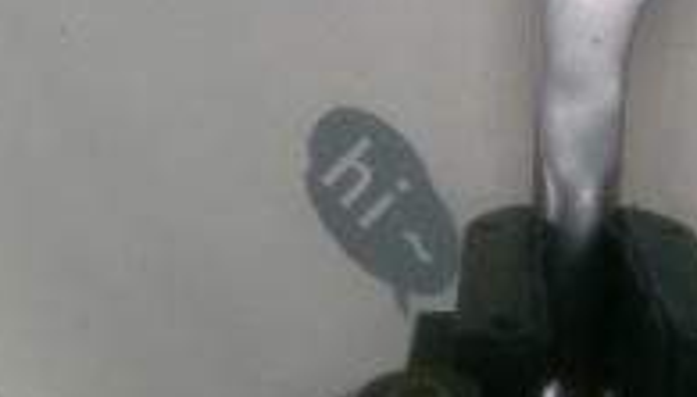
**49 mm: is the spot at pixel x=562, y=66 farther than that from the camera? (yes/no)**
yes

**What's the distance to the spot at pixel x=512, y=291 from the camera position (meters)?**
approx. 0.076 m

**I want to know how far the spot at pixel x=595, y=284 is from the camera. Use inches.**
approx. 3.4 in

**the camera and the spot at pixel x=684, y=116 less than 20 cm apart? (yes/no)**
yes

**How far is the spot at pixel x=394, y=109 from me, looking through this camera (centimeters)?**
approx. 12.1 cm

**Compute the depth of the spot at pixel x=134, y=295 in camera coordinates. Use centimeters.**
approx. 13.9 cm

